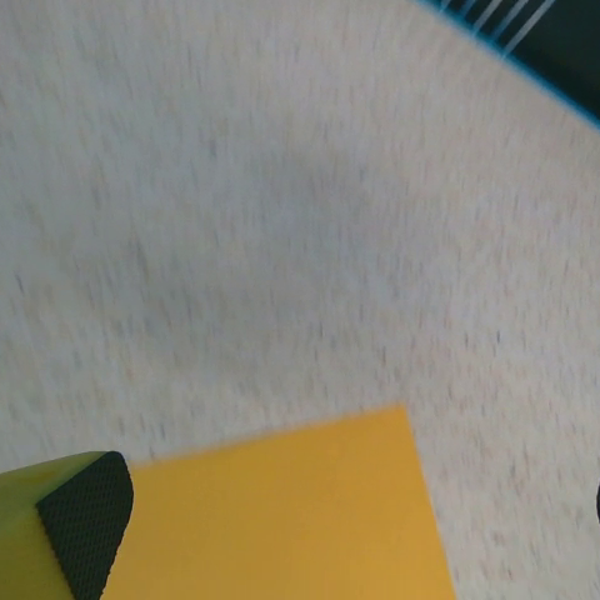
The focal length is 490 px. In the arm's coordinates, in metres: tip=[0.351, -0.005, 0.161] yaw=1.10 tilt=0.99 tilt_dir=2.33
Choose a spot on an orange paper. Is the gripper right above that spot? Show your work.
Orange paper: pixel (313, 513)
Spot straight below the gripper: (214, 502)
Error right in the image ~ 0.047 m
Error up in the image ~ -0.003 m
Image right, in the arm's axes = (cos(yaw), sin(yaw)) = (cos(1.10), sin(1.10)) = (0.454, 0.891)
Image up, in the arm's axes = (-sin(yaw), cos(yaw)) = (-0.891, 0.454)
Move = error right * image right + error up * image up = 0.047 * (0.454, 0.891) + (-0.003) * (-0.891, 0.454) = (0.024, 0.041) m
New position = tip + move = (0.351, -0.005) + (0.024, 0.041) = (0.375, 0.036) m
Distance to move = sqrt(0.024**2 + 0.041**2) = 0.048 m
Lined up (within 0.02 m)? 0.048 >= 0.02, so no
